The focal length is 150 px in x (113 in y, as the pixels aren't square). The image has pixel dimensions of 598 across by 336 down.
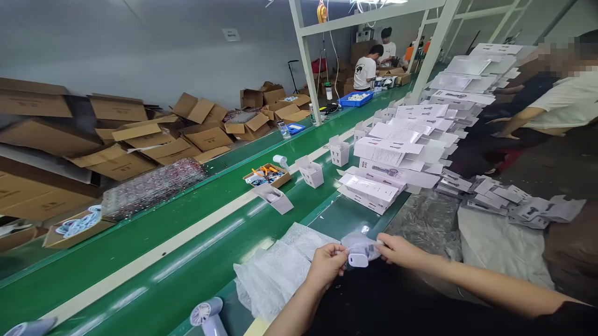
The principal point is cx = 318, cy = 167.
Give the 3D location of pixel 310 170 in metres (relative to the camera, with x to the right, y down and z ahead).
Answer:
(-0.038, 0.017, 0.689)

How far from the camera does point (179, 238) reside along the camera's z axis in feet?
2.195

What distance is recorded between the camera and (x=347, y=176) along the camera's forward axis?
0.578 m

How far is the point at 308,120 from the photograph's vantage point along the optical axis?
158.0 centimetres

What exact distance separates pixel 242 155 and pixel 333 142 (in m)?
0.770

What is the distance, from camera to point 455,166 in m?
1.820

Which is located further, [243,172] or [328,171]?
[243,172]

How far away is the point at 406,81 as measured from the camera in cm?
212.1

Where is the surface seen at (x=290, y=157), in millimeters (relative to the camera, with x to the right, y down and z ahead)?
(-277, -131, 1417)

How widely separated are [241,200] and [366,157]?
701mm

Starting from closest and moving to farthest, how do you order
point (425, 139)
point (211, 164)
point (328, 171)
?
point (425, 139)
point (328, 171)
point (211, 164)

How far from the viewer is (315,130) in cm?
148.0

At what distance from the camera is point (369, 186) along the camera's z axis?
1.713 ft

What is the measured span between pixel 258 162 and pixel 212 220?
2.056ft

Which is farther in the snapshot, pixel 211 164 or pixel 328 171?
pixel 211 164

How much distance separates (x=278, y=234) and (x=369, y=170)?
1.692ft

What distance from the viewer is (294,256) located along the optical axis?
0.509 m

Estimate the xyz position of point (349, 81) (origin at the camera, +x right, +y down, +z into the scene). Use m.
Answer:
(0.735, -2.745, 3.516)

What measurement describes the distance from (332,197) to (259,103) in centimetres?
412.5

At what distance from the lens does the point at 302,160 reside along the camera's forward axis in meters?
0.687

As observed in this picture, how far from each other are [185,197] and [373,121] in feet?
4.736

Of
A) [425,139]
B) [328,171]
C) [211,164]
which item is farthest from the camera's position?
[211,164]
